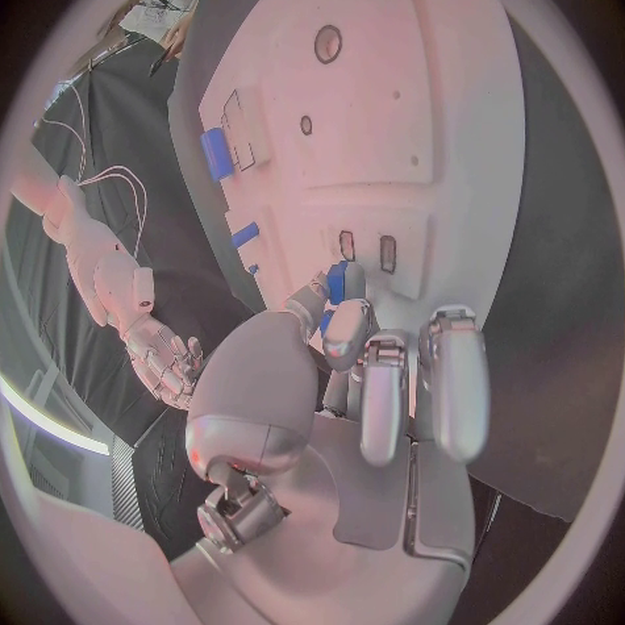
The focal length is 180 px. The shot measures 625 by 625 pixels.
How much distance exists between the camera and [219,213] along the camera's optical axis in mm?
378

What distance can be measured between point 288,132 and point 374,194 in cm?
8.9

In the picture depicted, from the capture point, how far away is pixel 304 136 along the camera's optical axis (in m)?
0.115

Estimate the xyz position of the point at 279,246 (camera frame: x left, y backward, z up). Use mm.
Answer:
(44, -231, 71)

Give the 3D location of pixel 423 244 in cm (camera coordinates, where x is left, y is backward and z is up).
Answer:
(-7.0, -9.7, 3.5)

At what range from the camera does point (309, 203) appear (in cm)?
15.6

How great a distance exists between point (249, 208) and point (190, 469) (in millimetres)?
1033

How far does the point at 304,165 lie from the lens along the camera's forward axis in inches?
5.11

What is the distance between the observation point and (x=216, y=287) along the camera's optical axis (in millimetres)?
1227

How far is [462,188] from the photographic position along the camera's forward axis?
6.8cm

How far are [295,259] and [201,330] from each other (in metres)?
1.327

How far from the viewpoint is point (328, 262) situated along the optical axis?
176 millimetres

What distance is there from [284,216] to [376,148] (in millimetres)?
129

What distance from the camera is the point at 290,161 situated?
145 mm

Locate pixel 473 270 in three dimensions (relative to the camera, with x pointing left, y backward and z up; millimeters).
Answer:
(-102, -84, 22)

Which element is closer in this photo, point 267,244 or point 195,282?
point 267,244

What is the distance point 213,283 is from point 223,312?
216mm

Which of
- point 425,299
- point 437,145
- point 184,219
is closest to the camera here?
point 437,145

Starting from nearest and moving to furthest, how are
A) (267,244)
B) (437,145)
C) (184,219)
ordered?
(437,145) → (267,244) → (184,219)

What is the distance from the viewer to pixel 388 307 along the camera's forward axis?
6.09 inches

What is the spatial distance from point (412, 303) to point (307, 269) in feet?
0.414

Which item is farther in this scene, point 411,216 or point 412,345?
point 412,345
